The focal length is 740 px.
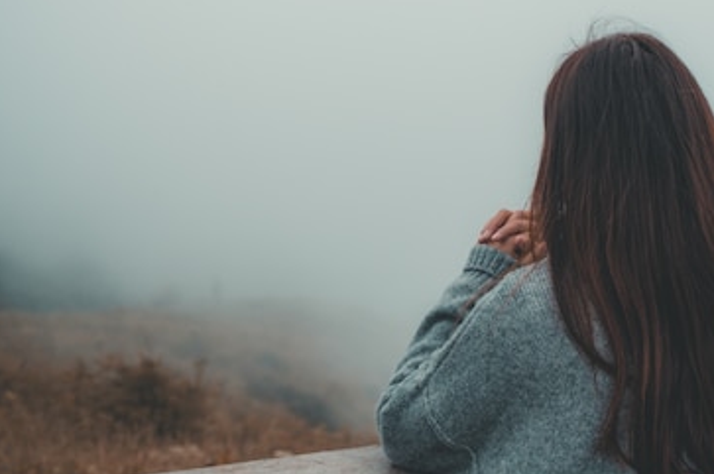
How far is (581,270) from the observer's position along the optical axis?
3.66 ft

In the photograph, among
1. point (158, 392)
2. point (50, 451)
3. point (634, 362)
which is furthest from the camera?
point (158, 392)

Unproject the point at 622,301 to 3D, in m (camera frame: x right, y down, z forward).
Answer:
(0.40, 0.10, 1.08)

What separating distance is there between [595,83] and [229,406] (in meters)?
4.78

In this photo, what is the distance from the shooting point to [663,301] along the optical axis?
109cm

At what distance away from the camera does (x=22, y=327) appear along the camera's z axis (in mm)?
6026

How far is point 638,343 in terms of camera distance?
1075 millimetres

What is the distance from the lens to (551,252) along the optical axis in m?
1.16

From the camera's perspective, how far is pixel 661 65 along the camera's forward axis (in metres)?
1.14

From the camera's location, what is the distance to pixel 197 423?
4.76 metres

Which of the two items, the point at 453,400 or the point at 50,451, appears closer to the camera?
the point at 453,400

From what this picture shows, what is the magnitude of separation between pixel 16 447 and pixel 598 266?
11.6 ft

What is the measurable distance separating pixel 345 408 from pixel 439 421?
554 cm

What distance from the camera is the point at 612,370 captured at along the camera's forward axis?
108cm

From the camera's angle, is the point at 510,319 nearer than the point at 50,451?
Yes

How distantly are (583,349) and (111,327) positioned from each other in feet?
19.5

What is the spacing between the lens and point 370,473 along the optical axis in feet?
4.42

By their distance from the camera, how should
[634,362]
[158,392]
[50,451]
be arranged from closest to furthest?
[634,362] → [50,451] → [158,392]

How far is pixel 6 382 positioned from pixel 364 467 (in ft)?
14.1

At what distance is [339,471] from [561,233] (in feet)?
1.93

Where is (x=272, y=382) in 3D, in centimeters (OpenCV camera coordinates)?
(-69, 122, 650)

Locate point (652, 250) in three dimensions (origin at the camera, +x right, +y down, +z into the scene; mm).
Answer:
(446, 22, 1080)

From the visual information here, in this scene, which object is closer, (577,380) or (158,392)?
(577,380)
